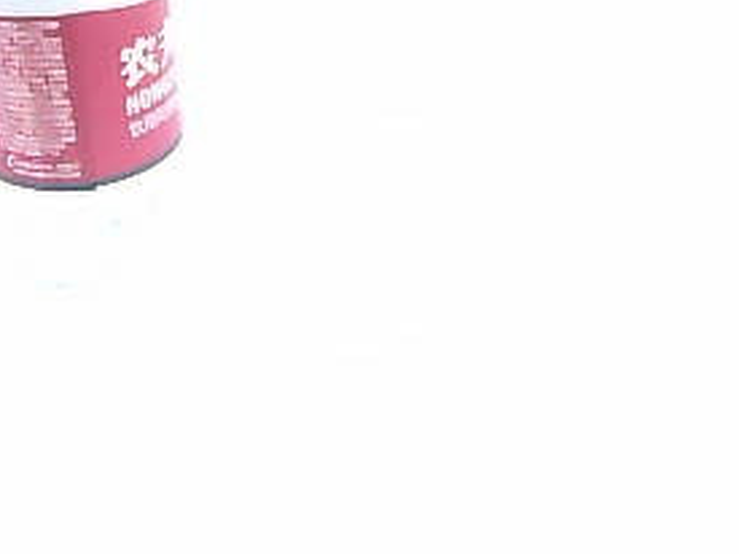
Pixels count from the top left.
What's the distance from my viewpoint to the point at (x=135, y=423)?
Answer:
approximately 12.4 in
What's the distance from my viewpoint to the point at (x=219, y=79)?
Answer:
approximately 18.4 in
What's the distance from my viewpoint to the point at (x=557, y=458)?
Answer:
approximately 12.1 in
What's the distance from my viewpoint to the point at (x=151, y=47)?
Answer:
approximately 13.0 in
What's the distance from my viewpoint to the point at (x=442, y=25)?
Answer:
approximately 19.9 in
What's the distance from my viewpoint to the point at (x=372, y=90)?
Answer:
approximately 18.2 in
